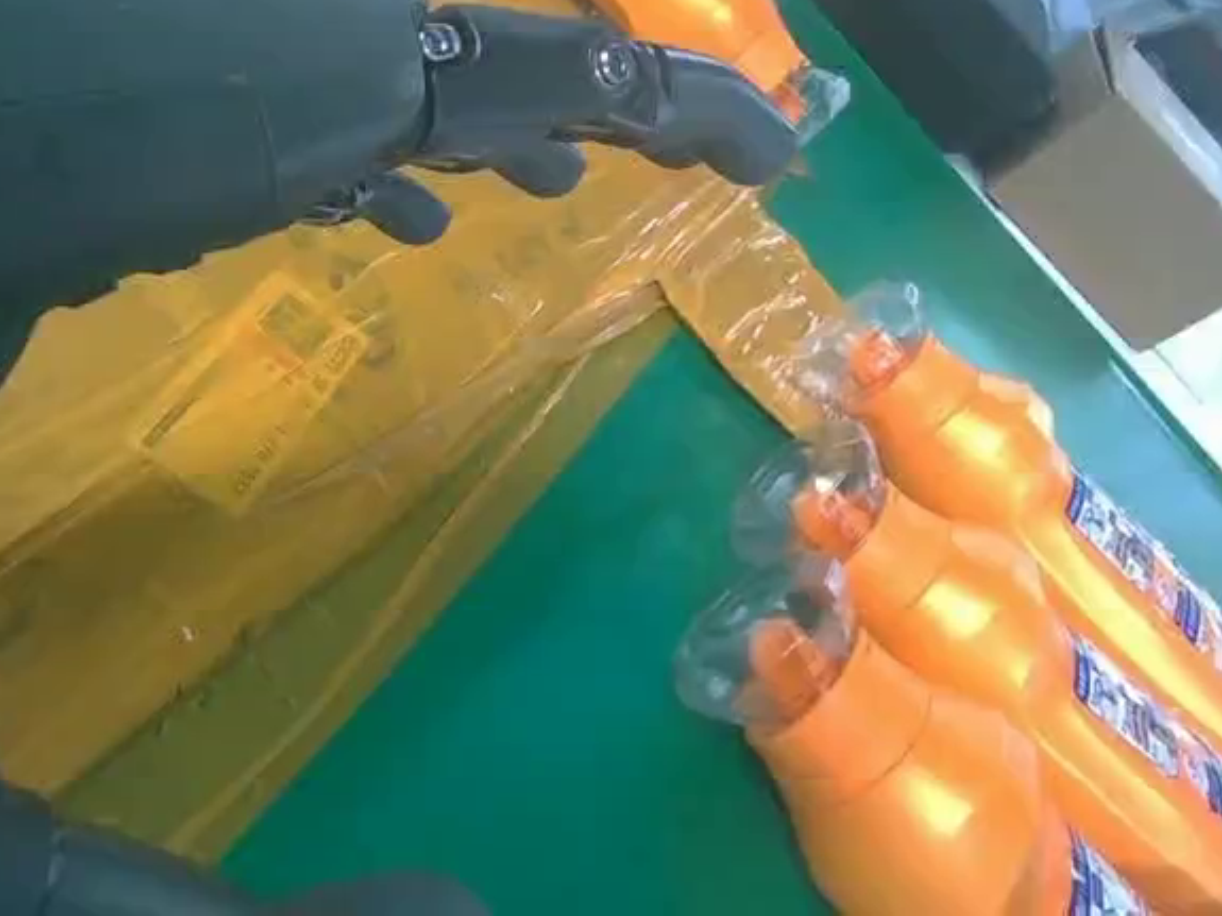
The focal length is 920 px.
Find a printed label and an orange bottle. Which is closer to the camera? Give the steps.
Printed label: pixel (249, 394), depth ≈ 24.6 cm
Orange bottle: pixel (938, 581), depth ≈ 29.9 cm
Compare the depths: 24.6 < 29.9
Closer: printed label
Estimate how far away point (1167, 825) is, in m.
0.294
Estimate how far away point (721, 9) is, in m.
0.434
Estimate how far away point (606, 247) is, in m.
0.377
